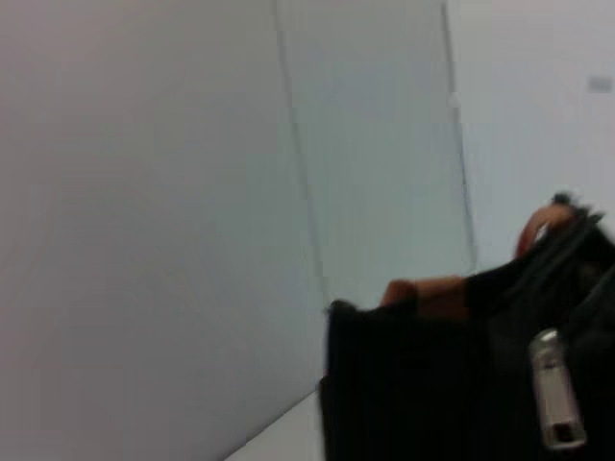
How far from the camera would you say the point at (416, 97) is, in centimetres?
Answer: It's roughly 79.4 centimetres from the lens.
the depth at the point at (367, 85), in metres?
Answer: Approximately 0.705 metres.
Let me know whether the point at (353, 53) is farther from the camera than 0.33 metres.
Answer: Yes
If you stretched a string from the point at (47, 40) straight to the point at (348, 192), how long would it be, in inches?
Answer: Roughly 14.2 inches in a straight line.
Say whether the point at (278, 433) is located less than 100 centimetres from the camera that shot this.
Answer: Yes
